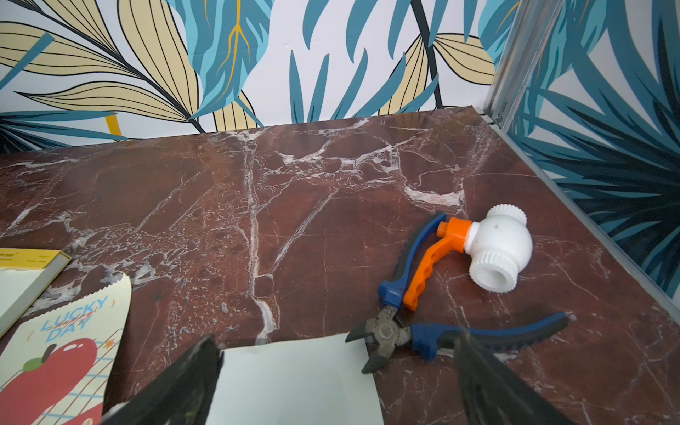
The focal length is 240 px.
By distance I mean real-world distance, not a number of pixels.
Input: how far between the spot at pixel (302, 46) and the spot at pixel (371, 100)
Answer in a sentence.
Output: The distance of the spot at pixel (302, 46) from the spot at pixel (371, 100) is about 138 millimeters.
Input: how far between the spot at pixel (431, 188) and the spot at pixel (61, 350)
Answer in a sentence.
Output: The distance of the spot at pixel (431, 188) from the spot at pixel (61, 350) is about 365 millimeters.
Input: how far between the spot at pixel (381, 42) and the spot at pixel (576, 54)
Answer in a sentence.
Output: The distance of the spot at pixel (381, 42) from the spot at pixel (576, 54) is about 248 millimeters.
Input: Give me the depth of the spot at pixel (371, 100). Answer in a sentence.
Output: The distance from the camera to the spot at pixel (371, 100) is 423 millimeters.
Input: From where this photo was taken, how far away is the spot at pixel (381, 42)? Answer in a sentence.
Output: Looking through the camera, the spot at pixel (381, 42) is about 367 millimeters away.
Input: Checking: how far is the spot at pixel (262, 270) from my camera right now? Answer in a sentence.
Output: From the viewpoint of this photo, the spot at pixel (262, 270) is 227 millimeters away.
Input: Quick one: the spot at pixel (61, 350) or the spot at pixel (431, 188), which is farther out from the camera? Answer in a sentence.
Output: Of the spot at pixel (431, 188) and the spot at pixel (61, 350), the one sitting further away is the spot at pixel (431, 188).
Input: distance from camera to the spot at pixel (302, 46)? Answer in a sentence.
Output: The distance between the lens and the spot at pixel (302, 46) is 366 millimeters.
